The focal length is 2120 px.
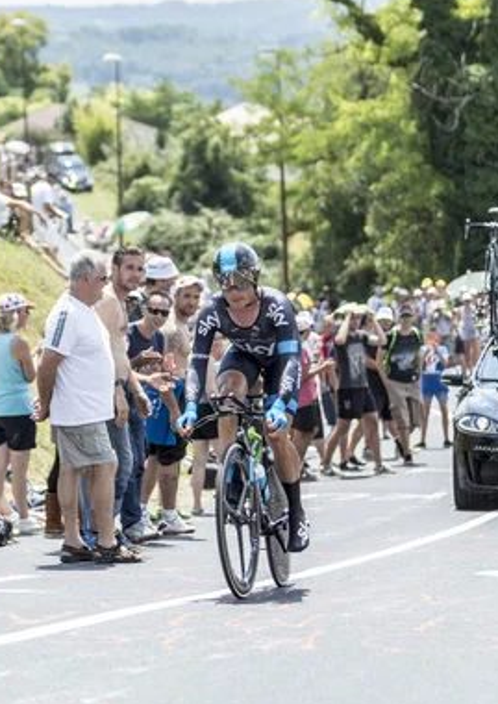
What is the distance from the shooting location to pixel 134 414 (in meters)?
14.8

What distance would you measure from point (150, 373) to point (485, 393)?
336cm

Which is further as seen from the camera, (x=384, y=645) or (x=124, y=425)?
(x=124, y=425)

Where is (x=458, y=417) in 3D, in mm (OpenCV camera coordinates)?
(1773, 557, 17998)

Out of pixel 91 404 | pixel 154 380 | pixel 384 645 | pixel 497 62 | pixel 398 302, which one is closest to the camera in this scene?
pixel 384 645

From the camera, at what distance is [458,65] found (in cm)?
6812

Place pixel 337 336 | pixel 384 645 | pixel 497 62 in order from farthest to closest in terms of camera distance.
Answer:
1. pixel 497 62
2. pixel 337 336
3. pixel 384 645

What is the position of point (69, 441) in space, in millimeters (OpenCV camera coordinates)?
(-1119, 559, 13235)

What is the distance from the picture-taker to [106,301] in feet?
45.6

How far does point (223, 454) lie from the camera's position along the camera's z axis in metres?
10.8

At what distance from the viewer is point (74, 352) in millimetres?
13251

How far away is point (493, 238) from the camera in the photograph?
25904 mm

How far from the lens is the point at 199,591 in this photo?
1151 centimetres

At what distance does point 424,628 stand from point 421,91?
2348 inches

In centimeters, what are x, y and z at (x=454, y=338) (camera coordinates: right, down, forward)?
(349, -24, 3603)

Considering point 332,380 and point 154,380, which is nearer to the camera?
point 154,380

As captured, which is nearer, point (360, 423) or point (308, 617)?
point (308, 617)

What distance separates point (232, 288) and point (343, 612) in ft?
6.10

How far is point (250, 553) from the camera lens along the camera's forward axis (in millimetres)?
10945

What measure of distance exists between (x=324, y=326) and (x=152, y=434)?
10.0 metres

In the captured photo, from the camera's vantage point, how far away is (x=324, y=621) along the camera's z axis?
32.6 ft

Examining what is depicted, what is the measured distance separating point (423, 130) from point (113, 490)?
5666cm

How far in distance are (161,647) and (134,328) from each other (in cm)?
717
